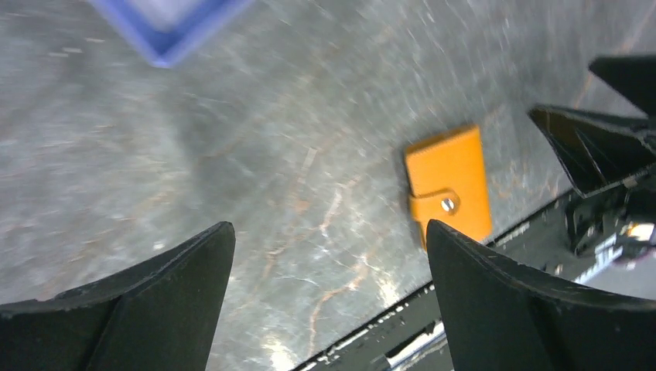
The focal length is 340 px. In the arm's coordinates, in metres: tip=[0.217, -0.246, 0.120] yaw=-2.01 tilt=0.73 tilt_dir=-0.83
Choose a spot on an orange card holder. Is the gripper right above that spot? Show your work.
Orange card holder: pixel (445, 164)
Spot straight below the gripper: (282, 180)
Error right in the picture ≈ 0.134 m
Error up in the picture ≈ 0.008 m
Picture right, in the arm's axes = (cos(yaw), sin(yaw)) = (cos(-2.01), sin(-2.01)) = (-0.425, -0.905)
Picture up, in the arm's axes = (-sin(yaw), cos(yaw)) = (0.905, -0.425)
Move = error right × picture right + error up × picture up = 0.134 × (-0.425, -0.905) + 0.008 × (0.905, -0.425) = (-0.050, -0.125) m
Target = tip + move = (0.217, -0.246) + (-0.050, -0.125) = (0.167, -0.371) m
Length of the move = √((-0.050)² + (-0.125)²) = 0.135 m
Lined up (within 0.02 m)? 0.135 ≥ 0.02, so no
